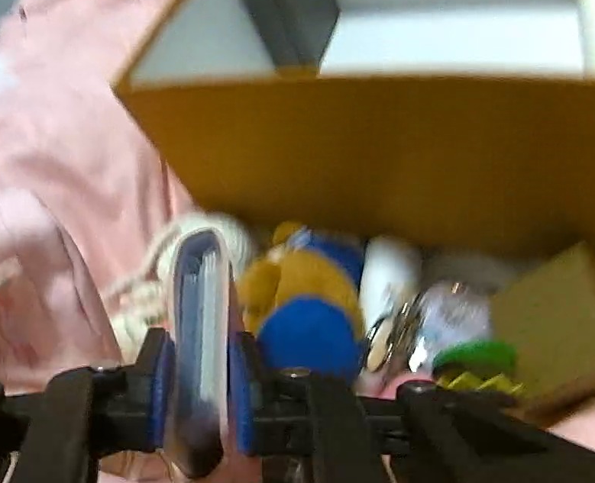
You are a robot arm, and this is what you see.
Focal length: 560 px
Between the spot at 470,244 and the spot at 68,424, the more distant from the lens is the spot at 470,244.
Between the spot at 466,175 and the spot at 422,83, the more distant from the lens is the spot at 466,175.
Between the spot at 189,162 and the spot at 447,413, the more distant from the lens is the spot at 189,162.
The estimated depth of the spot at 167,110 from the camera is 25.5 centimetres.
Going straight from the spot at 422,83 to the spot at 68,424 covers 16.3 centimetres.
